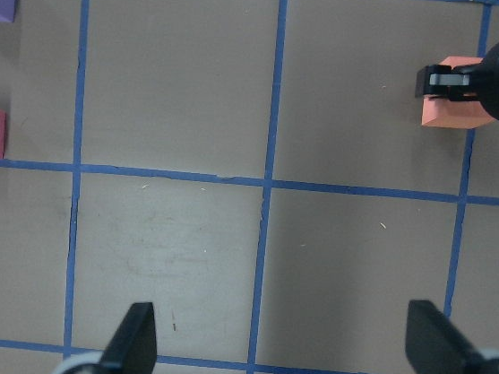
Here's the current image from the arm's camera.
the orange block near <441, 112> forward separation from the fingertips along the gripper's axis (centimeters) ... 31.3
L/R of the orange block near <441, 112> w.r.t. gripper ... right
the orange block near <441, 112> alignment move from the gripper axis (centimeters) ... 18.5 to the right and 7.8 up
